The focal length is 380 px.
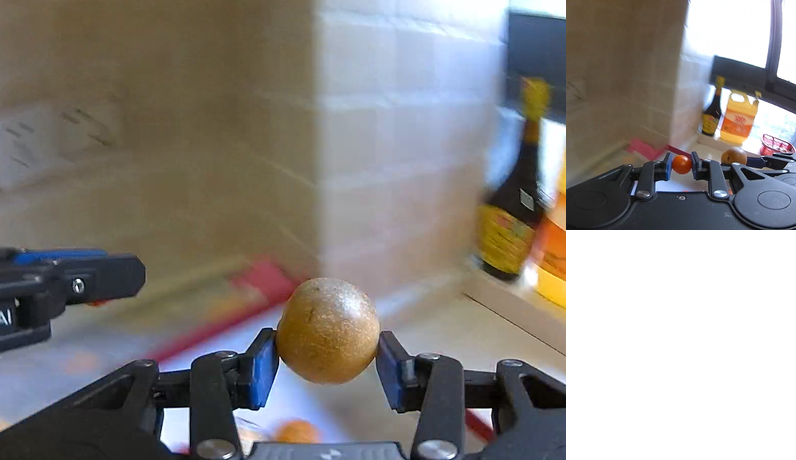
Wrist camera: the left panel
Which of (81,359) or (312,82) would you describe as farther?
(81,359)

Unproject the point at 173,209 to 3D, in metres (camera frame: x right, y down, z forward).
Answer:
(-0.143, -0.027, 0.484)

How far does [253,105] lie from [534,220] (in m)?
0.367

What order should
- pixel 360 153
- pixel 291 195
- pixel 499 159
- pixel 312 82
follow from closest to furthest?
pixel 312 82 < pixel 360 153 < pixel 291 195 < pixel 499 159

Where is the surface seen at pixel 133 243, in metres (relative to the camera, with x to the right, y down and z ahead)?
(-0.198, 0.016, 0.473)

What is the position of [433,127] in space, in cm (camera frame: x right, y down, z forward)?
(15.7, -11.1, 37.1)

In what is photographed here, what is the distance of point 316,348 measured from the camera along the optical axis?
11.8cm

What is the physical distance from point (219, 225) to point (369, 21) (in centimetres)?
33.2

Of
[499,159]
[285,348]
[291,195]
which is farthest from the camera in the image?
[499,159]

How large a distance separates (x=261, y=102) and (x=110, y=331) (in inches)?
13.63

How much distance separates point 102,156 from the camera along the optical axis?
0.414 metres

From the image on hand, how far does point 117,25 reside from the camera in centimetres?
36.5

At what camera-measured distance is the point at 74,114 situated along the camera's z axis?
37.9cm

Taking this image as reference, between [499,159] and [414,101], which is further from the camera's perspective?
[499,159]

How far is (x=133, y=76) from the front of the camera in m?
0.398

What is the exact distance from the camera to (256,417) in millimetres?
314

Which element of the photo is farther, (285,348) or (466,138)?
(466,138)

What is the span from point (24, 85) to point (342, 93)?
0.354 m

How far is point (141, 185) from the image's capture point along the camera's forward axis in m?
0.452

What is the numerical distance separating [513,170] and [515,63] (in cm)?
14.2

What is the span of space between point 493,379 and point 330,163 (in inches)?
10.66

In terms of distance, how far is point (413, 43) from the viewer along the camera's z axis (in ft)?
1.054

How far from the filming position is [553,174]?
370 mm
